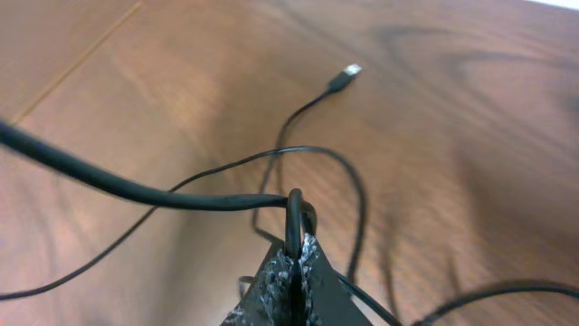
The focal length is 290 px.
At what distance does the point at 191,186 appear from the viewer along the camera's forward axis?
353 millimetres

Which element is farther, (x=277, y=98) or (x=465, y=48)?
(x=277, y=98)

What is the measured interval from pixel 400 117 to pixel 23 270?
1.714ft

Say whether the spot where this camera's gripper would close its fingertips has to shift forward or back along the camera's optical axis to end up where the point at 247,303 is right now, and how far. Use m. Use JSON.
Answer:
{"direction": "back", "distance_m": 0.032}

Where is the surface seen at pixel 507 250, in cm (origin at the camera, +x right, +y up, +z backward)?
(16.6, -6.7, -21.8)

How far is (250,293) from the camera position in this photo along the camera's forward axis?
67 millimetres

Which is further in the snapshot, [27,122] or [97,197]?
[27,122]

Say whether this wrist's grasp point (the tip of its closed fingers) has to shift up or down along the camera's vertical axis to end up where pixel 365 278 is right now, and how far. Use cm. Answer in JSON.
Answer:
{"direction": "down", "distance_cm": 6.3}

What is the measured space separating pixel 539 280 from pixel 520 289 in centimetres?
1.4

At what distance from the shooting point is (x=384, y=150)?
286 millimetres

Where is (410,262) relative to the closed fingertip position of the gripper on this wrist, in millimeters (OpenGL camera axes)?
(101, -47, -143)

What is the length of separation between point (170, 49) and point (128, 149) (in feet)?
0.63

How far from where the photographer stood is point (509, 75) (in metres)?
0.27

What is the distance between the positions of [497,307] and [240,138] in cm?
28.8

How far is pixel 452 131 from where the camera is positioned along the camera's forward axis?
0.885 feet

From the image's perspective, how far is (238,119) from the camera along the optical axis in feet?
1.22

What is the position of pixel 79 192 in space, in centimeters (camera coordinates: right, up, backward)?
(-30.3, -4.5, -42.4)

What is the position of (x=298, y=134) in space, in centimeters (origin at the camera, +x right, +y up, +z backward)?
(1.4, 3.0, -33.0)

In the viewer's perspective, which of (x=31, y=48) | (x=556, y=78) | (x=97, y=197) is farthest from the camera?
(x=31, y=48)

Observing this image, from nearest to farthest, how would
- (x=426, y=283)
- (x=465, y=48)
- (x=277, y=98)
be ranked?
(x=426, y=283) < (x=465, y=48) < (x=277, y=98)

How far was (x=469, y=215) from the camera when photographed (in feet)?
0.78

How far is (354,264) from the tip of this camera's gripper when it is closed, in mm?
176

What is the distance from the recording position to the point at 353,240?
260 mm

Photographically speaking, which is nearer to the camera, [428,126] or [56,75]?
[428,126]

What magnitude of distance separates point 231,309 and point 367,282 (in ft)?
0.42

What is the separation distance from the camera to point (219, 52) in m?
0.45

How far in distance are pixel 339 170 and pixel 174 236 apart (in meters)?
0.20
